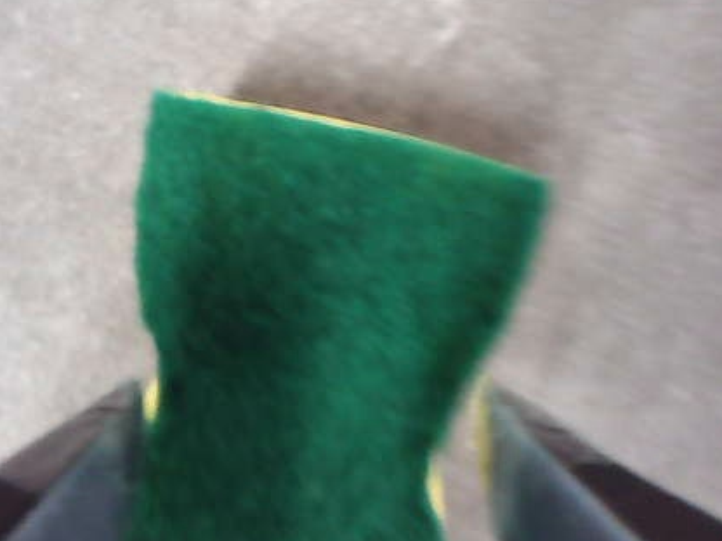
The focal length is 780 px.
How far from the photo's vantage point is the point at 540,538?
10.8 centimetres

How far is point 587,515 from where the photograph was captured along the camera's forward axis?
0.310ft

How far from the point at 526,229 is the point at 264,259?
4.2 cm

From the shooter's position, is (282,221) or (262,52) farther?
(262,52)

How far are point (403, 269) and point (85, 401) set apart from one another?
7.9 cm

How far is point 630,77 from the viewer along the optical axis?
157 millimetres

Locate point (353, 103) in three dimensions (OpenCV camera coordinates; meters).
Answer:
(-0.002, -0.034, 0.158)

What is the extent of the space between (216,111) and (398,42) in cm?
5.1

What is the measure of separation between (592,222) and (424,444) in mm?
59

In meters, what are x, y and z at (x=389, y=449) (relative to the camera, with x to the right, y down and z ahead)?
(0.005, 0.029, 0.127)

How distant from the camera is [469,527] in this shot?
15.9 centimetres

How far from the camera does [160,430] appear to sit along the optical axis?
126 mm

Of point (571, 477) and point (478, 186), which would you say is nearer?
point (571, 477)

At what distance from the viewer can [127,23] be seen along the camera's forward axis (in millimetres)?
159

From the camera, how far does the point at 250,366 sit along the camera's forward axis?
0.407ft

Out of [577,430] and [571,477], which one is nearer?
[571,477]

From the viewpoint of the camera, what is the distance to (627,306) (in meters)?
0.158

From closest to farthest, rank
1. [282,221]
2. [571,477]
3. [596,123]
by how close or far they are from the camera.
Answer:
[571,477] < [282,221] < [596,123]

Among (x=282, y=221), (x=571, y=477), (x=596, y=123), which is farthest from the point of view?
(x=596, y=123)

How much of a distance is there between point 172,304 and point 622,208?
0.090m

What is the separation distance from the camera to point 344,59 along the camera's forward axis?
158mm

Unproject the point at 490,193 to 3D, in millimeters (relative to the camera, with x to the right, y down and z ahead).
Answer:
(20, -12, 124)
